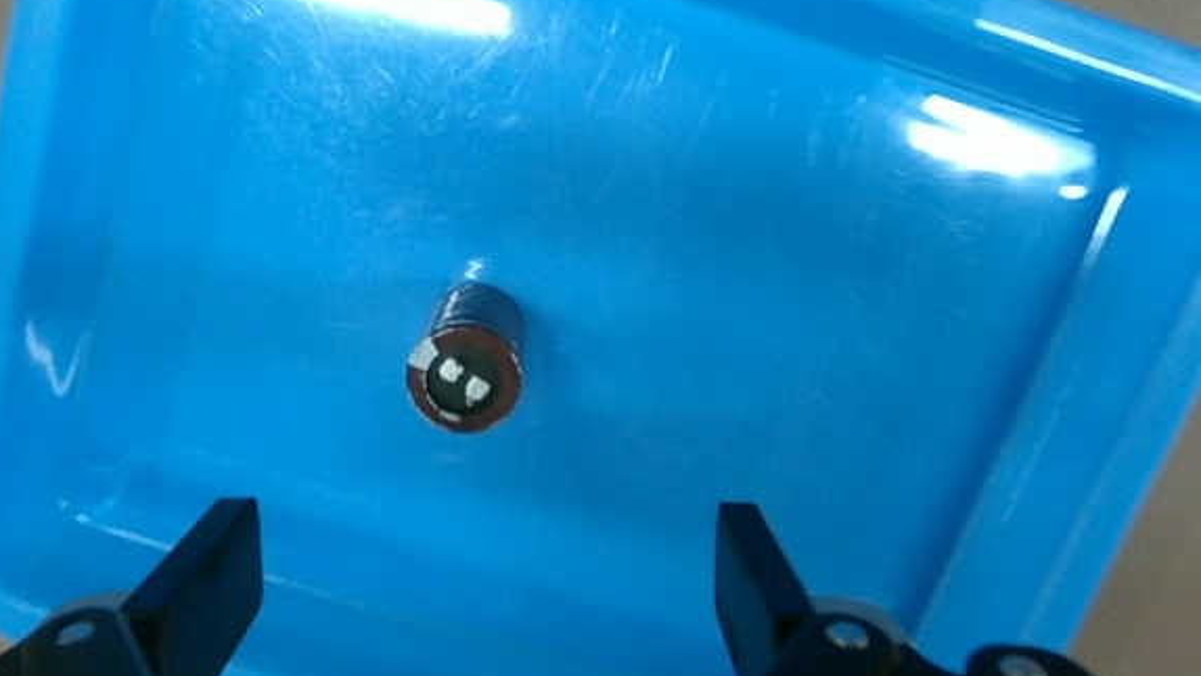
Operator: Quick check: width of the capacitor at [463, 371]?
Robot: 2.8 cm or so.
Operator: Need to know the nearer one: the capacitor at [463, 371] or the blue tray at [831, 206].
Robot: The capacitor is closer.
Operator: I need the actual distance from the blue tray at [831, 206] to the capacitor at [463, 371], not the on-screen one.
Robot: They're about 12.1 cm apart.
